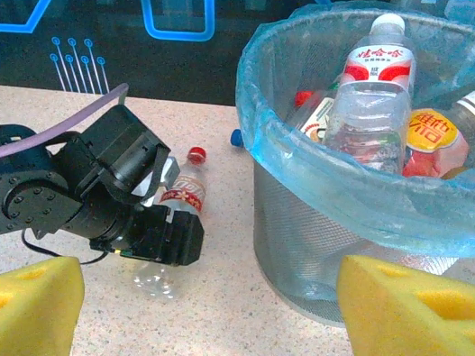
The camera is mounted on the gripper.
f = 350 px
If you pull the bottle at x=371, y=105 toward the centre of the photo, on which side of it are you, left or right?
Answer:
left
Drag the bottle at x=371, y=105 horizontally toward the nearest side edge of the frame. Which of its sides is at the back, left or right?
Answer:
left
